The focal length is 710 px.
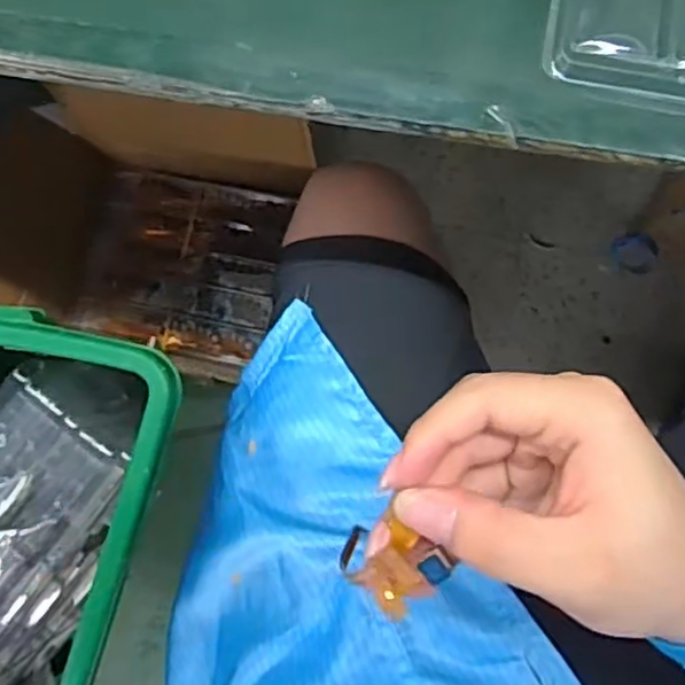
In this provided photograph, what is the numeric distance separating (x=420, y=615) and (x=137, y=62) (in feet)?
1.026

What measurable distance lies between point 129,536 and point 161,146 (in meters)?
0.538

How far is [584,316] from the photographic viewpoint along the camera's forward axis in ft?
3.195

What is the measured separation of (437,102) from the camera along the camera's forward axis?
28.4cm

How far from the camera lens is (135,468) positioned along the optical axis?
1.454ft

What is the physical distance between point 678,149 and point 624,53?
0.156 feet

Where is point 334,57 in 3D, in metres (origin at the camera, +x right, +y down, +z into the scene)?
(-0.003, -0.123, 0.288)

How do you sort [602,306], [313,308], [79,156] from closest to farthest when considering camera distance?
[313,308]
[79,156]
[602,306]

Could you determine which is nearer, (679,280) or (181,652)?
(181,652)

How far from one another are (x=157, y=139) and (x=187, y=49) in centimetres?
58.0

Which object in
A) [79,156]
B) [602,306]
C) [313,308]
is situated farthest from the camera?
[602,306]

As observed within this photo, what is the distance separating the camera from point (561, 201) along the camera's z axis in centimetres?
100.7

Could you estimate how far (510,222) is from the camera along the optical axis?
0.987 m

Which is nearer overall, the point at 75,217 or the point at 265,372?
the point at 265,372

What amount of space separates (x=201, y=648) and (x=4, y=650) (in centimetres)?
16.6

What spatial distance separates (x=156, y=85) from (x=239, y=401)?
0.872 ft

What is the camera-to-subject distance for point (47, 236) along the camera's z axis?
83.9 centimetres

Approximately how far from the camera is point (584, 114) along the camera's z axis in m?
0.278

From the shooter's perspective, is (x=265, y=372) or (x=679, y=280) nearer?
(x=265, y=372)

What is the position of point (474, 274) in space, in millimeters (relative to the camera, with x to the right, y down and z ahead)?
(189, -103, 981)

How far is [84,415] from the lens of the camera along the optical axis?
575mm

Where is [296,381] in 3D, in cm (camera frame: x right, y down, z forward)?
(-2.7, 2.0, 47.7)

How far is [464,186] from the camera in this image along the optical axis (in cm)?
96.5
